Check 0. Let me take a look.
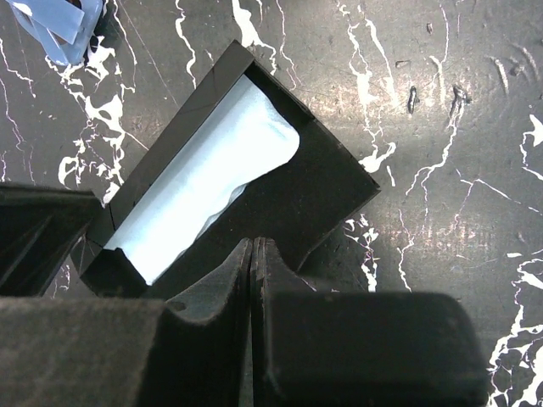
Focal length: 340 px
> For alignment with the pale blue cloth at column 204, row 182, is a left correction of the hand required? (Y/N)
Y
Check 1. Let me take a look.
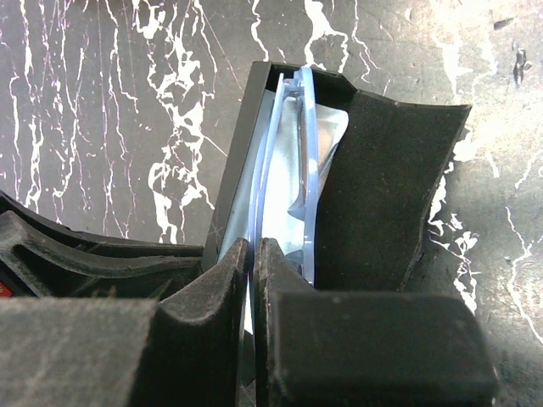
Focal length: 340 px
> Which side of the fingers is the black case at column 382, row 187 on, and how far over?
6.0 centimeters to the right
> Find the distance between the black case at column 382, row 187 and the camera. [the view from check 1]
15.6 centimeters
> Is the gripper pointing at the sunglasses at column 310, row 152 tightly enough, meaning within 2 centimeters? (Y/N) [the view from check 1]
N
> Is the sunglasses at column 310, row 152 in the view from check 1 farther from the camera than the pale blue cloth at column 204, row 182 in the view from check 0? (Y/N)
N
